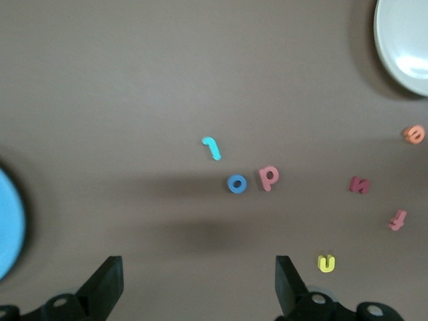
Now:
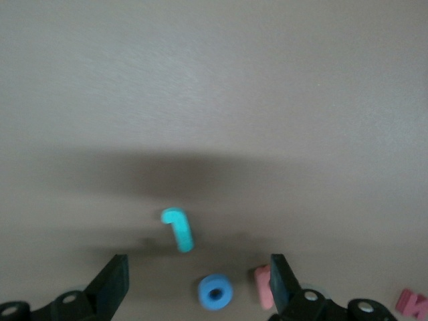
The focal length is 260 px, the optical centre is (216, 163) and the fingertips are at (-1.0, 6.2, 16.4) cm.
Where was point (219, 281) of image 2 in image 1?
[238, 176]
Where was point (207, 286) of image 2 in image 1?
[232, 179]
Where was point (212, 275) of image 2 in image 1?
[234, 175]
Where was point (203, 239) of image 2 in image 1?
[228, 154]
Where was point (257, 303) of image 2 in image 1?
[262, 190]
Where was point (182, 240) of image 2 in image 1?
[214, 153]
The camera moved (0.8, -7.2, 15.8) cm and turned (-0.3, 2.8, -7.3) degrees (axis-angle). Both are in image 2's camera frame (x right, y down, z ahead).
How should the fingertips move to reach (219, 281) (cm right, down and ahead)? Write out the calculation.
In image 1: (238, 176)
Lens distortion: small
Corrected for the turn = (238, 176) rotated by (0.3, -2.8, 7.3) degrees = (224, 176)
Parallax in y = 176 - 281 = -105 px
Pixels from centre = 176 - 163 = 13 px
Depth = (focal length * move down - pixels from centre * move ahead) / parallax = (260 * (-7.2) - 13 * 15.8) / (-105) = (-1872 - 205.4) / (-105) = -2077.4 / (-105) = 19.8 cm
Right of the camera = (x - centre x) * depth / focal length = (219 - 216) * 19.8 / 260 = 0.2 cm
Down from the camera = (y - centre y) * depth / focal length = (281 - 163) * 19.8 / 260 = 9.0 cm
From the fingertips = (right, down, depth) - fingertips = (0.2, 9.0, 19.8) - (-1.0, 6.2, 16.4) = (1.2, 2.8, 3.4) cm
Between the fingers? no
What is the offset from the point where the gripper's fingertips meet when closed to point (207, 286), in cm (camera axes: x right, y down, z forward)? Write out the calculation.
In image 1: (232, 179)
Lens distortion: small
Corrected for the turn = (232, 179) rotated by (0.3, -2.8, 7.3) degrees = (217, 179)
Parallax in y = 179 - 286 = -107 px
Pixels from centre = 179 - 163 = 16 px
Depth = (focal length * move down - pixels from centre * move ahead) / parallax = (260 * (-7.2) - 16 * 15.8) / (-107) = (-1872 - 252.8) / (-107) = -2124.8 / (-107) = 19.9 cm
Right of the camera = (x - centre x) * depth / focal length = (207 - 216) * 19.9 / 260 = -0.7 cm
Down from the camera = (y - centre y) * depth / focal length = (286 - 163) * 19.9 / 260 = 9.4 cm
From the fingertips = (right, down, depth) - fingertips = (-0.7, 9.4, 19.9) - (-1.0, 6.2, 16.4) = (0.3, 3.2, 3.5) cm
Between the fingers? no
